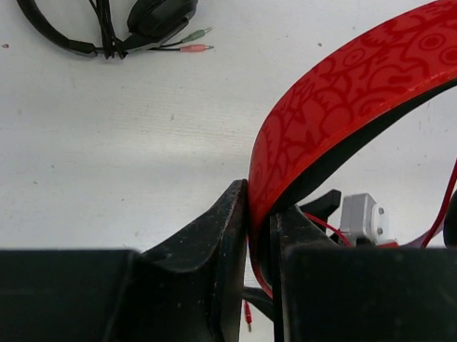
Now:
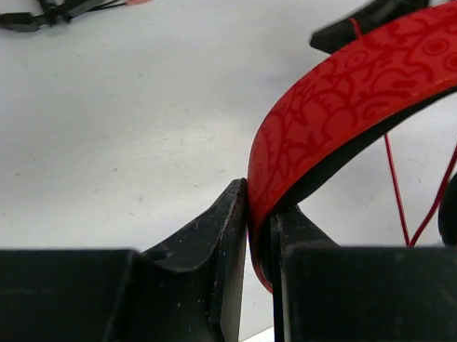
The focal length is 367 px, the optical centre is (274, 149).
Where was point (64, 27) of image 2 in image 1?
[118, 60]
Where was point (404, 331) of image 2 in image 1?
on the gripper
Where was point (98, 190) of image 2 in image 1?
[101, 216]
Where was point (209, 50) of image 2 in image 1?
[242, 110]
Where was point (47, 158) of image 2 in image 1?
[65, 174]
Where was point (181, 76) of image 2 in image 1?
[208, 128]
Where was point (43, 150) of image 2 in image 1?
[64, 166]
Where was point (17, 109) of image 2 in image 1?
[53, 123]
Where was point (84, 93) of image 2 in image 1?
[116, 123]
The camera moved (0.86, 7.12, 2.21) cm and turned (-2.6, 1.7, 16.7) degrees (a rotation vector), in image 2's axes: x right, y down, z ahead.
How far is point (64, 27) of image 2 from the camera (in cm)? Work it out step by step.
In image 1: (118, 60)
Lens distortion: small
With the camera's turn undone = (118, 60) rotated by (2.6, -1.7, -16.7) degrees = (82, 93)
Shift in y = 93 - 27 = 66 px
Pixels from centre = 93 - 149 = -56 px
Depth = (focal length * move down - pixels from centre * move ahead) / shift = (367 * 7.12 - (-56) * 2.21) / 66 = (2613.04 - (-123.76)) / 66 = 2736.8 / 66 = 41.5 cm
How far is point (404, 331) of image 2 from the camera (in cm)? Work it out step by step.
In image 1: it moves with the camera, so can't triangulate
Depth ≈ 3.1 cm
